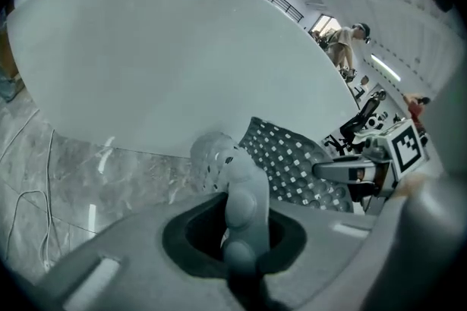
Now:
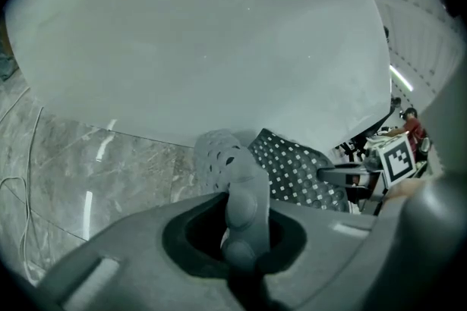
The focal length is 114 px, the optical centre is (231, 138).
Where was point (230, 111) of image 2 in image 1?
[214, 126]
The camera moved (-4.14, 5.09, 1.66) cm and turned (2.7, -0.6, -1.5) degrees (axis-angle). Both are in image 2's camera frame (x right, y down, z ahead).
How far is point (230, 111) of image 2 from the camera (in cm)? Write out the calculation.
Same point in image 1: (214, 126)
Lens distortion: small
Corrected for the turn = (214, 126) rotated by (-2.7, 0.6, 1.5) degrees = (216, 131)
Disparity in y = 131 − 111 = 20 px
Pixels from centre = 131 − 138 = -7 px
Depth = (focal length × move down − pixels from centre × move ahead) ÷ disparity = (114 × 5.09 − (-7) × 1.66) ÷ 20 = (580.26 − (-11.62)) ÷ 20 = 591.88 ÷ 20 = 29.6 cm
